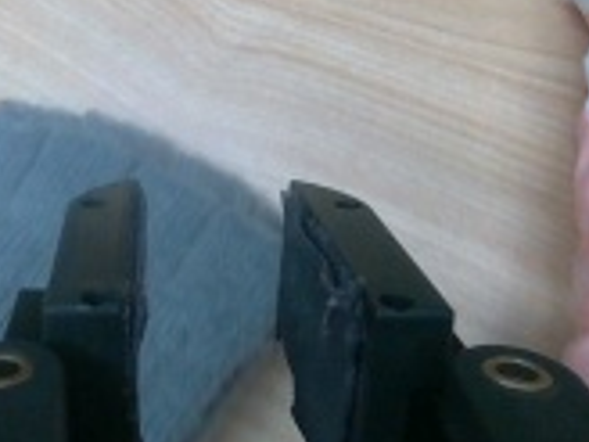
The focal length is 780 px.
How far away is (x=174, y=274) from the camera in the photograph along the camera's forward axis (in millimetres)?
160

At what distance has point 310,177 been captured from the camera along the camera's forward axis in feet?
0.634

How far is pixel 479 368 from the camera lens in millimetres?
76

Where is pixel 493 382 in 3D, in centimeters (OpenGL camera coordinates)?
(1.7, -1.4, -7.4)

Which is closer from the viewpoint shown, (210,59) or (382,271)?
(382,271)

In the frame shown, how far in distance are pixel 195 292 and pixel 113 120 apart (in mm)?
62

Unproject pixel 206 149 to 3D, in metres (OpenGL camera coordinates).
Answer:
(-0.022, 0.018, -0.195)

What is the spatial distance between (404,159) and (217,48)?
0.057 metres

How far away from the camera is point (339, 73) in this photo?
205 millimetres

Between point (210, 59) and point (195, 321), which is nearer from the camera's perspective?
point (195, 321)

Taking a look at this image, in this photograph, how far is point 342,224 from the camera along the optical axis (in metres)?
0.097

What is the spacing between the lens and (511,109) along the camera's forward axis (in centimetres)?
20.1

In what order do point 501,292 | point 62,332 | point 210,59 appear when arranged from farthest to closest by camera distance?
point 210,59 → point 501,292 → point 62,332

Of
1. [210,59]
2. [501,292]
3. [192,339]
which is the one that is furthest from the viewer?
[210,59]

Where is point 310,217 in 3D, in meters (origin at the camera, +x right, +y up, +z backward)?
(0.002, 0.000, -0.101)

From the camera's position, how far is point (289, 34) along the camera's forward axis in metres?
0.210

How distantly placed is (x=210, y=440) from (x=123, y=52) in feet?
0.345

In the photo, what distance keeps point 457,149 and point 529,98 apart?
22 millimetres

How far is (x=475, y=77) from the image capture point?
8.05 inches

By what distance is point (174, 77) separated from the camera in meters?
0.204

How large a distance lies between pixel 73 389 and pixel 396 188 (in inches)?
5.09

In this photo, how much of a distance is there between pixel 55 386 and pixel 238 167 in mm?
130
